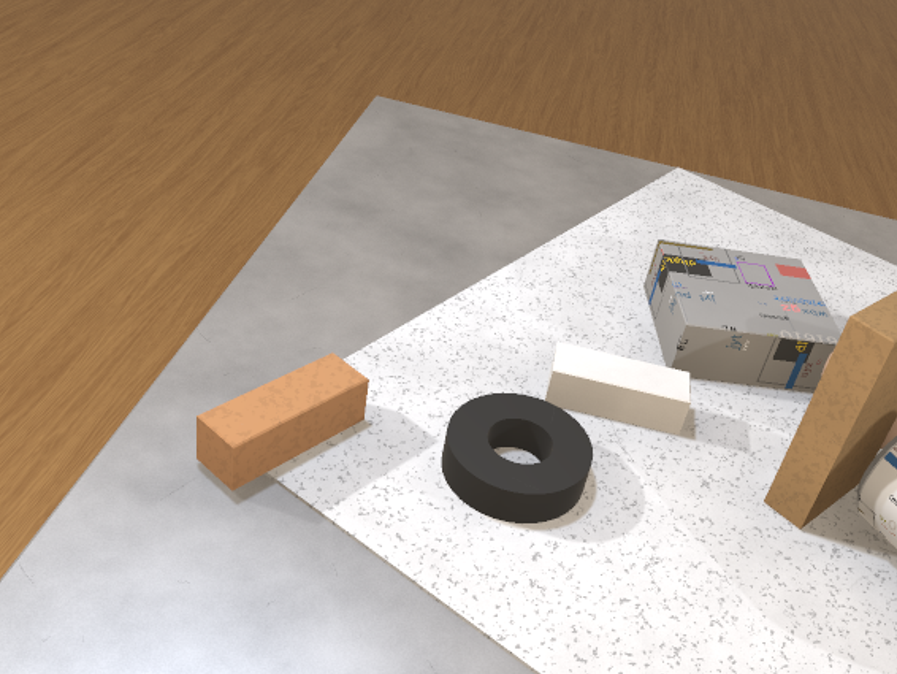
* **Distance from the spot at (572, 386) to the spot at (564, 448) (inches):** 2.1
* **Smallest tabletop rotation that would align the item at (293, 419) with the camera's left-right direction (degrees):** 46
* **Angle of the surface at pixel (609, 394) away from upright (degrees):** 0
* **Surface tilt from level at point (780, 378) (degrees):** 90
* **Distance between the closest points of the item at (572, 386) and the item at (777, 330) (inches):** 1.0
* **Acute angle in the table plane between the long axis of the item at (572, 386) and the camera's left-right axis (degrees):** 11
